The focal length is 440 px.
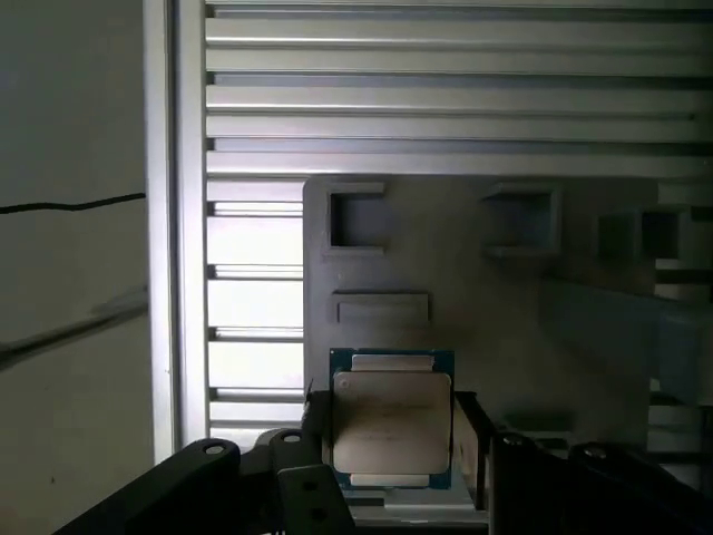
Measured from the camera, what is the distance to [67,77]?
1.093 metres

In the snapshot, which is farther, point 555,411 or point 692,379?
point 555,411

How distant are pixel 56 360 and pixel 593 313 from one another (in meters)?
1.297

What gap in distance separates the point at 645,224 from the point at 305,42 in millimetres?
225

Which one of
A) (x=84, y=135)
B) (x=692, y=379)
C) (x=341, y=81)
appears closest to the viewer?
(x=692, y=379)

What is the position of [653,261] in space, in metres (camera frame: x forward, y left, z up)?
(0.270, -0.183, 0.007)

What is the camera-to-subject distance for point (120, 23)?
108.1 cm

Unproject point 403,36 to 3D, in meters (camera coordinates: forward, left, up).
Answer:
(0.265, -0.028, 0.144)

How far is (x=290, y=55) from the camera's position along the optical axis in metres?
0.267

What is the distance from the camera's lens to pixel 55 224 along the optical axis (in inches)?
43.74

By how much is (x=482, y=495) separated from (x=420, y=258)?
0.552 feet

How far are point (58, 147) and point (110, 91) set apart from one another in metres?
0.195

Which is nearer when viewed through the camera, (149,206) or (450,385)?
(450,385)

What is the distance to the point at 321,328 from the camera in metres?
0.271

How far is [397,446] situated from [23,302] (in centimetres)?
129.7

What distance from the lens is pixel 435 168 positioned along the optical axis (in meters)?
0.270

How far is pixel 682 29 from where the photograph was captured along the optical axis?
0.263m

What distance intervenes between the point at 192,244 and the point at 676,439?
336 mm

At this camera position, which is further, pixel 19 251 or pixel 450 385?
pixel 19 251

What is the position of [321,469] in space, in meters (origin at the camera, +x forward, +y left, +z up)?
(0.101, 0.008, -0.046)

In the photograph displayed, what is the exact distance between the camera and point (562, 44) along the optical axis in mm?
265

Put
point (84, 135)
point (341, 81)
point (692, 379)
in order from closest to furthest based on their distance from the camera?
point (692, 379) < point (341, 81) < point (84, 135)

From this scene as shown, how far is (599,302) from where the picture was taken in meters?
0.198
